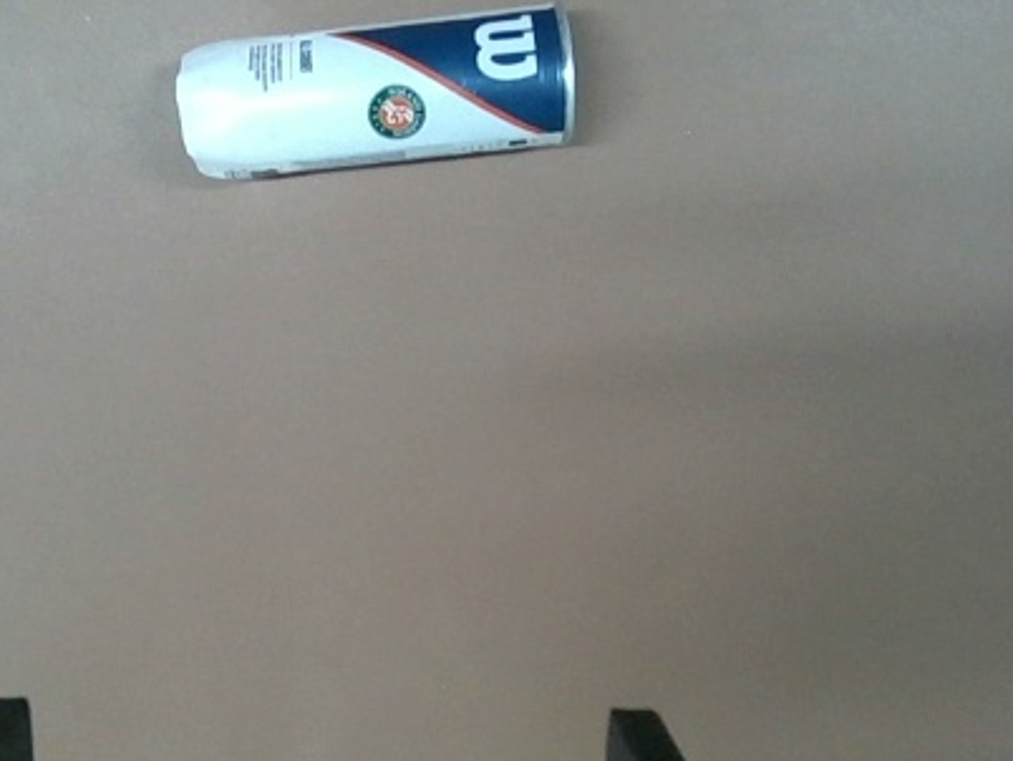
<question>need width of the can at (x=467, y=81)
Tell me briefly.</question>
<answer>A grasp on the can at (x=467, y=81) requires a jaw opening of about 7.1 centimeters.</answer>
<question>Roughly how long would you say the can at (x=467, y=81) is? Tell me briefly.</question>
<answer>The physical length of the can at (x=467, y=81) comes to roughly 20.9 centimeters.</answer>
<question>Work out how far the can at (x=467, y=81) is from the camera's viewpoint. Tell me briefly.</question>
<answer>Seen from the camera, the can at (x=467, y=81) lies at a depth of 50.7 centimeters.</answer>
